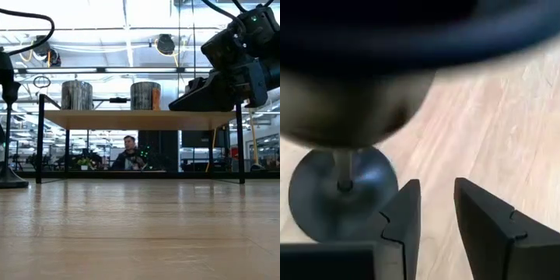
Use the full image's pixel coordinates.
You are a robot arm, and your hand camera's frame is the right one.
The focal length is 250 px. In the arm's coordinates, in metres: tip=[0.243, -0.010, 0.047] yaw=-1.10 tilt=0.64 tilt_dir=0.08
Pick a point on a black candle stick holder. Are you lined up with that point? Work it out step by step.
Black candle stick holder: pixel (341, 190)
Going straight down, the gripper lands at: (402, 192)
Gap right in the image: about -0.039 m
Gap up in the image: about 0.001 m
Image right, in the arm's axes = (cos(yaw), sin(yaw)) = (cos(-1.10), sin(-1.10)) = (0.454, -0.891)
Image up, in the arm's axes = (-sin(yaw), cos(yaw)) = (0.891, 0.454)
Move = gap right * image right + gap up * image up = -0.039 * (0.454, -0.891) + 0.001 * (0.891, 0.454) = (-0.017, 0.035) m
New position = tip + move = (0.243, -0.010) + (-0.017, 0.035) = (0.226, 0.025) m
Distance to move = sqrt((-0.017)^2 + 0.035^2) = 0.039 m
Lined up (within 0.02 m)? 0.039 >= 0.02, so no
